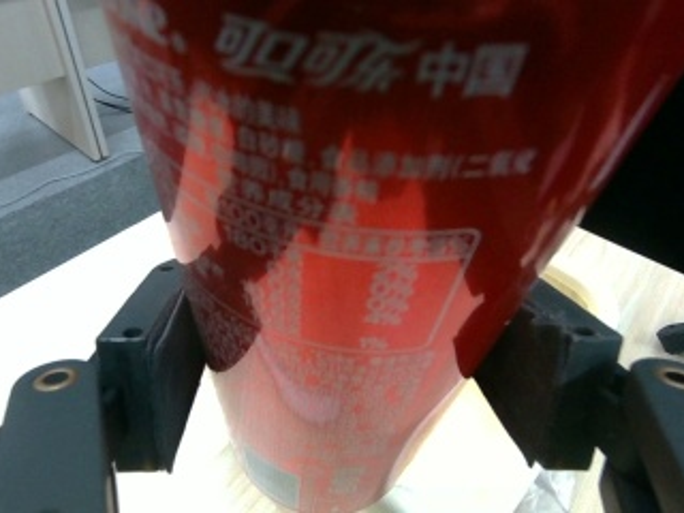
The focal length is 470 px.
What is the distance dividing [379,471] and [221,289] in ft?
0.175

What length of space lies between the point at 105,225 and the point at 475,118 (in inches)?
60.31

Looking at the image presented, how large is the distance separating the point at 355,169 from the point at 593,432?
0.203 feet

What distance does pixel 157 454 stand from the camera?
0.232ft

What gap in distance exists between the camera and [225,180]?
0.047m

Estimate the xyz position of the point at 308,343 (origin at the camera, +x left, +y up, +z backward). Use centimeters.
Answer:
(0.4, -1.1, -6.1)

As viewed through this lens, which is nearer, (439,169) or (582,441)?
(439,169)

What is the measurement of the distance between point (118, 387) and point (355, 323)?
0.127 ft

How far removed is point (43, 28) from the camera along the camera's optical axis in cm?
129.7

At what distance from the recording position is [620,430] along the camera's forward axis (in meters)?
0.070

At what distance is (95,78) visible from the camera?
2039mm

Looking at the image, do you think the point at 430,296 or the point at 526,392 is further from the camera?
the point at 526,392

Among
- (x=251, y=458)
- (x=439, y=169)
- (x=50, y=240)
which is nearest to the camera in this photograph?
(x=439, y=169)

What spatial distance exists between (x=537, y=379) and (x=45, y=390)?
0.075 meters

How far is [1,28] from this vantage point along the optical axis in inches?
47.57

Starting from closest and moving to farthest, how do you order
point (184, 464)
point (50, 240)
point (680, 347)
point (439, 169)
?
point (439, 169)
point (184, 464)
point (680, 347)
point (50, 240)

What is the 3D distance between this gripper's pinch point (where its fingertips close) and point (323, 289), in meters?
0.060

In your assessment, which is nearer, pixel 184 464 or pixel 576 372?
pixel 576 372

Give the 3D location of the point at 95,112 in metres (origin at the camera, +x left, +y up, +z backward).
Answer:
(0.846, 0.495, -1.512)

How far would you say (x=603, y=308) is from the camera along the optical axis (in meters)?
0.222

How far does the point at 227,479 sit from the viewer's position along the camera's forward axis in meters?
0.289

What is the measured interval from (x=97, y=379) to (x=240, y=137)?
0.144 feet

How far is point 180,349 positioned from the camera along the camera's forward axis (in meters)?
0.078

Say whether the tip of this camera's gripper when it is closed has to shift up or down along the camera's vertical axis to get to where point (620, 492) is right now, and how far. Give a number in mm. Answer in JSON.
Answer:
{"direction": "down", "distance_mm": 26}

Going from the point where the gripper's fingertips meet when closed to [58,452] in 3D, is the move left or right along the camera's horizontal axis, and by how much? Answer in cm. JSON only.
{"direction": "left", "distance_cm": 3.1}

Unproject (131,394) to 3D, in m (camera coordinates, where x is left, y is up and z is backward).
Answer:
(0.032, -0.021, -0.068)

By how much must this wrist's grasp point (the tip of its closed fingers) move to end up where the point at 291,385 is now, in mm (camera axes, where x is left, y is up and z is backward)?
(7, -12, 45)
